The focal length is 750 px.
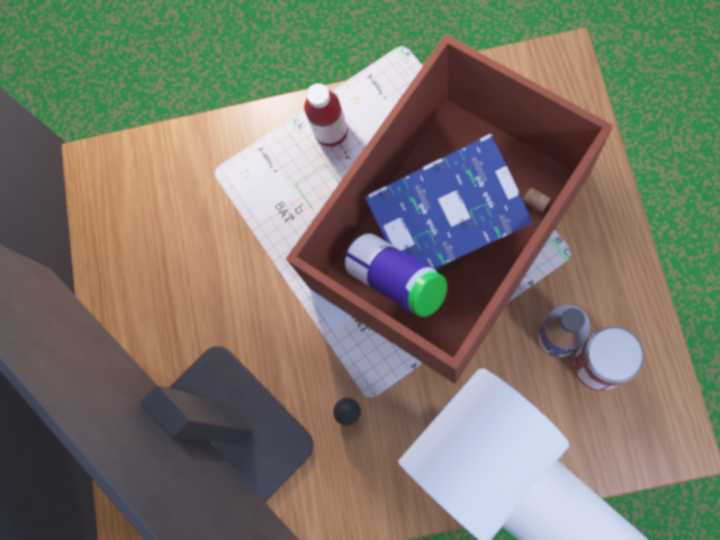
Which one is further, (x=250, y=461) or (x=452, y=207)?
(x=250, y=461)

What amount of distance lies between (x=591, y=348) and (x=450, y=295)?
9.03 inches

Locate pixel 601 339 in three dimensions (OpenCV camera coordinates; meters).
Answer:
(0.311, 0.089, 0.952)

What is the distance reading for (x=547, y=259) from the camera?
1098 mm

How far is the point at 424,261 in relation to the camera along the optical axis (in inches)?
40.02

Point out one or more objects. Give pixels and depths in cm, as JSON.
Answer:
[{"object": "bottle", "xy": [325, 116], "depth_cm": 109.5}, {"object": "monitor", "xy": [109, 403], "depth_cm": 73.9}, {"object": "ball", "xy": [347, 412], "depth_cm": 103.7}, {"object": "cylinder", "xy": [536, 200], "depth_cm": 109.4}]

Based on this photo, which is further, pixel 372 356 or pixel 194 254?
pixel 194 254

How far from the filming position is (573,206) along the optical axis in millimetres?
1114

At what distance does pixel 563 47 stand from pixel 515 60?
0.078m

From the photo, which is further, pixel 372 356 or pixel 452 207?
pixel 372 356

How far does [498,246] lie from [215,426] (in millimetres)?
484

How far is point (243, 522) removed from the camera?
770 millimetres

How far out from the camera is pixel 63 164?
1231mm

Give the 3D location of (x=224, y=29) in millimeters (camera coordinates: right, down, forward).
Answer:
(-385, -684, 2150)

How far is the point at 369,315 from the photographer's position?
95.4cm

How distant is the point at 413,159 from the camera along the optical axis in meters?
1.160

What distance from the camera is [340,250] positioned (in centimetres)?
112.1

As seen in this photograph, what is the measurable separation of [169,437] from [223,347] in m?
0.310
